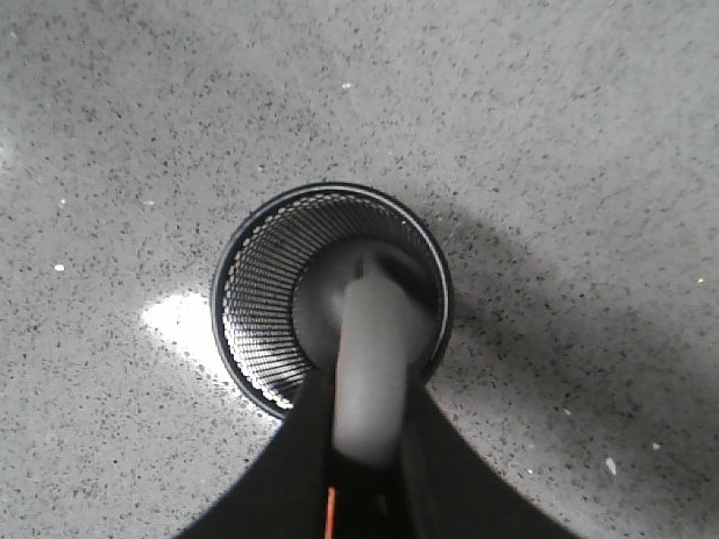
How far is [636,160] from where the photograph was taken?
29.0cm

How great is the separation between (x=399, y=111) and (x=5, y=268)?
239 mm

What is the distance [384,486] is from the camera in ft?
0.29

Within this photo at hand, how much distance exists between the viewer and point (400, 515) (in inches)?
3.29

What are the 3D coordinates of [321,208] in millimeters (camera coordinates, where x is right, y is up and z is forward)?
(-15, 25, 231)

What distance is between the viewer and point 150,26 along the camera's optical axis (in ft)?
1.10

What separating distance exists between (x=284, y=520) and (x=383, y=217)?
17.2 centimetres

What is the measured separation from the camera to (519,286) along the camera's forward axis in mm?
290

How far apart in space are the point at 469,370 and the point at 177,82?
9.00 inches

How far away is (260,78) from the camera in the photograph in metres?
0.32

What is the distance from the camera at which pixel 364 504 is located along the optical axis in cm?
8.9

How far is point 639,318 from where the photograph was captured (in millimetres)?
281

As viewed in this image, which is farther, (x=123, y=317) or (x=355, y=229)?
(x=123, y=317)

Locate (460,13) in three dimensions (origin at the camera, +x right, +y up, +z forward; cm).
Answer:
(5.5, 14.0, 31.1)

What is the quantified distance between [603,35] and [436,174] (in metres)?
0.11

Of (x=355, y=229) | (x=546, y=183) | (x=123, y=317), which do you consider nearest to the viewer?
(x=355, y=229)

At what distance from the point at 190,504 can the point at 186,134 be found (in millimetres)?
199

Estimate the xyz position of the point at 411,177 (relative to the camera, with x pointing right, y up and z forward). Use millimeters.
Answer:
(28, 49, 303)

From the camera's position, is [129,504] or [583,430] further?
[129,504]

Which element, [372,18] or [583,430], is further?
[372,18]

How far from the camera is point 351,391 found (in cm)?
8.8

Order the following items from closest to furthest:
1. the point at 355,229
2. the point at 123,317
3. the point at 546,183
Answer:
the point at 355,229
the point at 546,183
the point at 123,317
